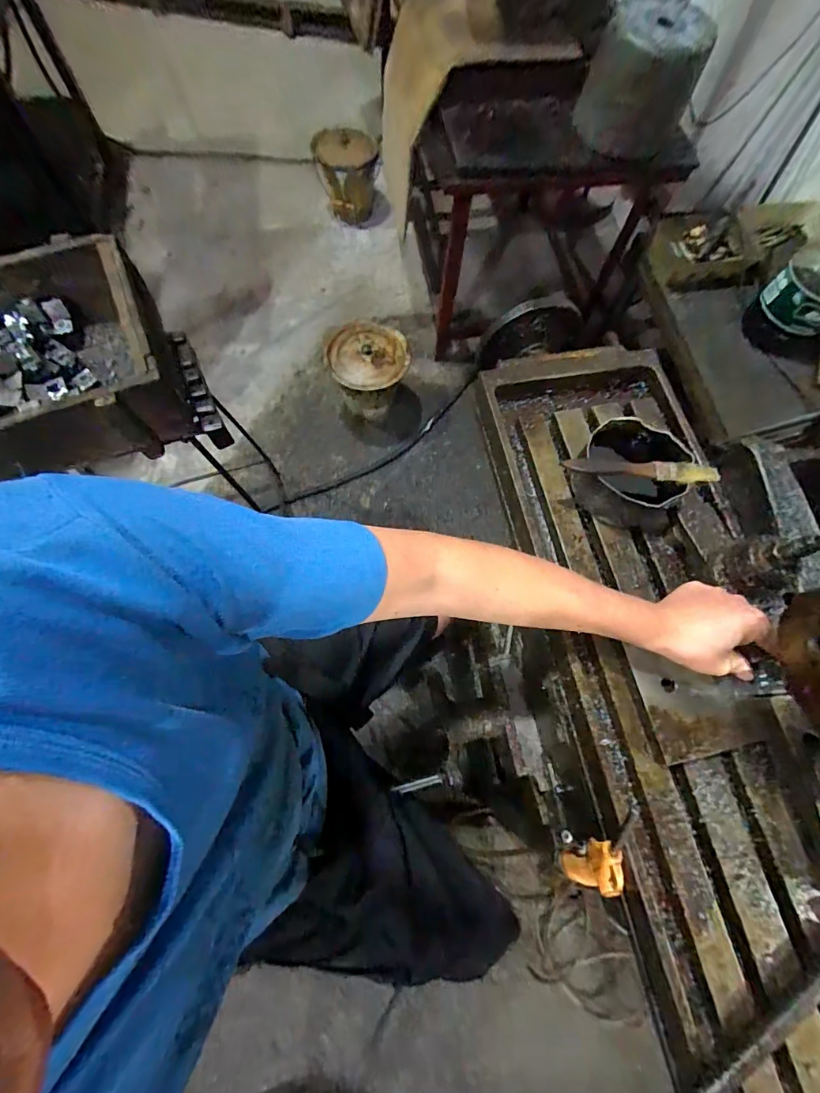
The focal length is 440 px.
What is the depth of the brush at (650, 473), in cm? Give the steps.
Opposite edges: (564, 467), (719, 476)
Real span parallel to the image plane ≈ 15.9 cm
Span in the image = √((719 - 564)² + (476 - 467)²) = 155 px
Depth = focal length × real span / span in the image = 440 × 15.9 / 155 = 45.1 cm
